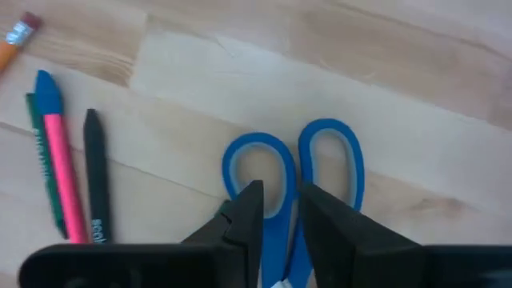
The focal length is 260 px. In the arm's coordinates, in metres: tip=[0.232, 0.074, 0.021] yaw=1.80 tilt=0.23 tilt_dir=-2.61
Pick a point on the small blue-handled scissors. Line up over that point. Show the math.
Small blue-handled scissors: pixel (276, 222)
Where the gripper would land: (280, 169)
Gap right in the picture ~ -0.001 m
Gap up in the picture ~ -0.032 m
Picture right, in the arm's axes = (cos(yaw), sin(yaw)) = (cos(1.80), sin(1.80)) = (-0.227, 0.974)
Picture up, in the arm's axes = (-sin(yaw), cos(yaw)) = (-0.974, -0.227)
Move = gap right * picture right + gap up * picture up = -0.001 * (-0.227, 0.974) + (-0.032) * (-0.974, -0.227) = (0.031, 0.006) m
New position = tip + move = (0.232, 0.074) + (0.031, 0.006) = (0.263, 0.080) m
Distance to move = sqrt(0.031**2 + 0.006**2) = 0.032 m
Lined up already (within 0.02 m)? 0.032 >= 0.02, so no
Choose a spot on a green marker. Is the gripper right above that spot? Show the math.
Green marker: pixel (36, 118)
Where the gripper would land: (280, 169)
Gap right in the picture ~ -0.140 m
Gap up in the picture ~ 0.028 m
Picture right, in the arm's axes = (cos(yaw), sin(yaw)) = (cos(1.80), sin(1.80)) = (-0.227, 0.974)
Picture up, in the arm's axes = (-sin(yaw), cos(yaw)) = (-0.974, -0.227)
Move = gap right * picture right + gap up * picture up = -0.140 * (-0.227, 0.974) + 0.028 * (-0.974, -0.227) = (0.005, -0.143) m
New position = tip + move = (0.232, 0.074) + (0.005, -0.143) = (0.237, -0.069) m
Distance to move = sqrt(0.005**2 + (-0.143)**2) = 0.143 m
Lined up (within 0.02 m)? 0.143 >= 0.02, so no
